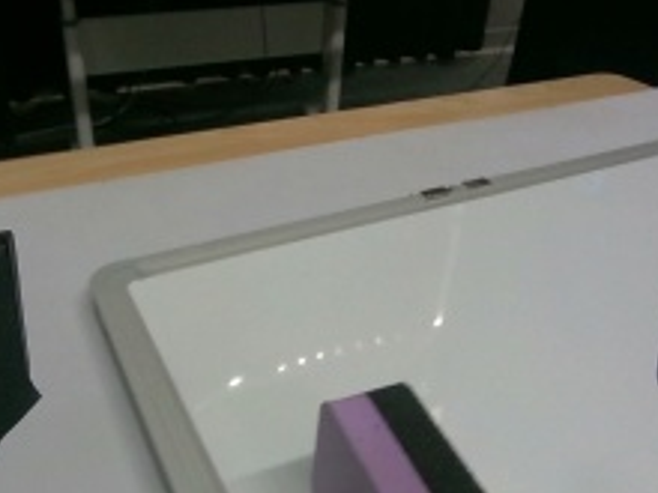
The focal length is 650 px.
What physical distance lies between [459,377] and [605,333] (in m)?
0.084

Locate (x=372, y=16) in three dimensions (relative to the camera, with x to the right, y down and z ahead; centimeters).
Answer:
(16.0, -87.5, 246.2)

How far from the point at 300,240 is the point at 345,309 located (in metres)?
0.063

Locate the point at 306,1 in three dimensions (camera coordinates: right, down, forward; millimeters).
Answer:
(-71, -747, 1959)

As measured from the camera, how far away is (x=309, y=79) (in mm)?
2224

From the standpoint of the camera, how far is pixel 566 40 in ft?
4.301

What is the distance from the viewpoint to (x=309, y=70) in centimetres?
220.9

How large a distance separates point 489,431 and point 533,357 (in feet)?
0.175

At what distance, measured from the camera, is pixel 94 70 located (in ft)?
5.597

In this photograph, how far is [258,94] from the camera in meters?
2.187

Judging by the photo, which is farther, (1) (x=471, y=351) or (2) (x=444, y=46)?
(2) (x=444, y=46)

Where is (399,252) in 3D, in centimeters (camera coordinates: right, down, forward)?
(3.8, 0.3, 36.1)

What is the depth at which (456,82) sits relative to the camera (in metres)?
2.722

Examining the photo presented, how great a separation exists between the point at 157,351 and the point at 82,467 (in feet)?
0.202

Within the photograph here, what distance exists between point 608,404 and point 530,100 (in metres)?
0.431

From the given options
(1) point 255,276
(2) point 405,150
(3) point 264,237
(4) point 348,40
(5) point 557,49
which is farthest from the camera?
(4) point 348,40

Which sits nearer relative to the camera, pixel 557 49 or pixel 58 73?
pixel 557 49

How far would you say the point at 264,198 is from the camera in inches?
16.40

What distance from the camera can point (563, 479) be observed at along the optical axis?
24.6 centimetres

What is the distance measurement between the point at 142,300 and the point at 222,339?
4.8 centimetres

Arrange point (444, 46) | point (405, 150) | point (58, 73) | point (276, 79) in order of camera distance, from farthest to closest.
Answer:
point (444, 46)
point (276, 79)
point (58, 73)
point (405, 150)

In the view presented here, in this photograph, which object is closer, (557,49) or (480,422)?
(480,422)

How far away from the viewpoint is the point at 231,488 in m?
0.229
